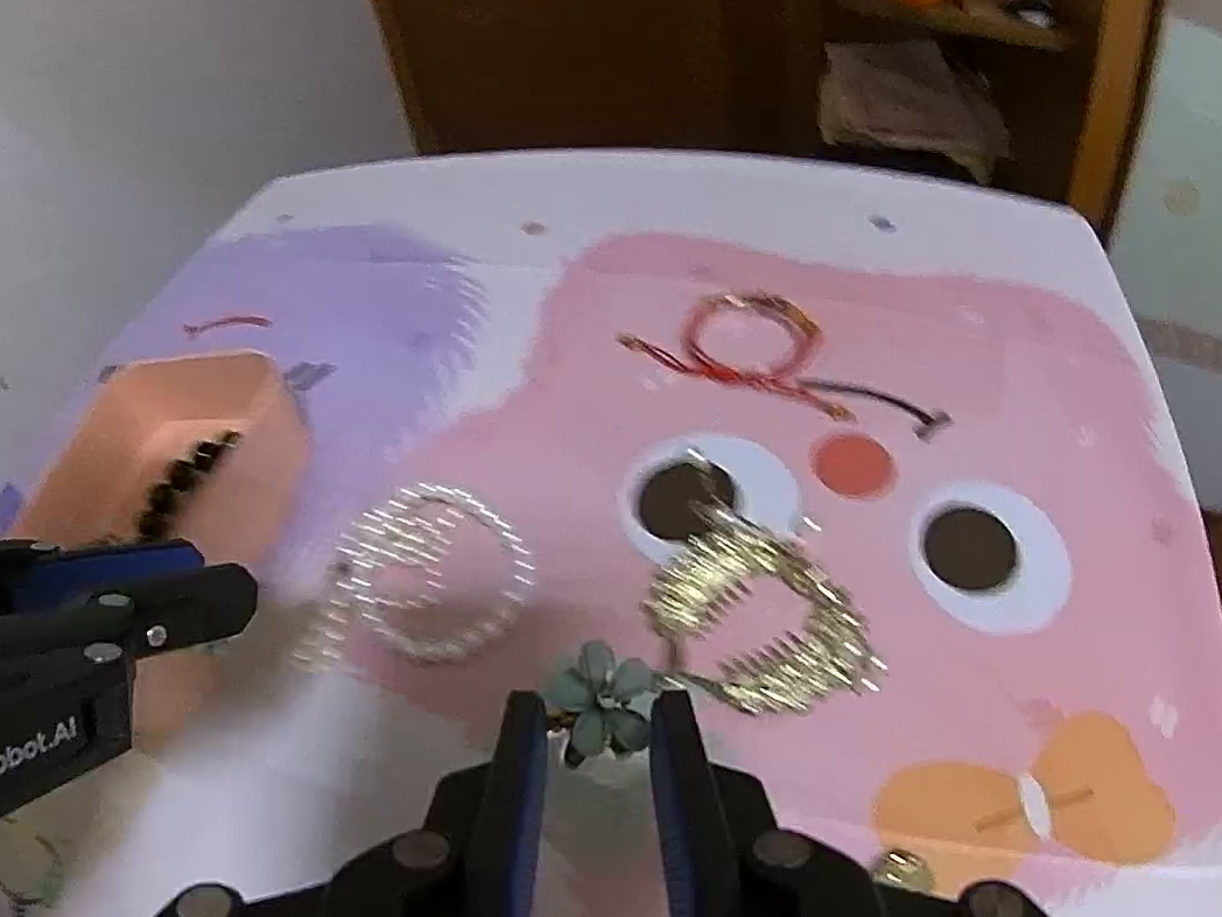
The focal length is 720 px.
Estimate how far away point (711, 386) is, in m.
0.308
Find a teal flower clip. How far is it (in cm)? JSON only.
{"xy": [609, 693], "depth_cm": 12.8}
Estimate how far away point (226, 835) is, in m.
0.211
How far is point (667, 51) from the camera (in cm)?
118.8
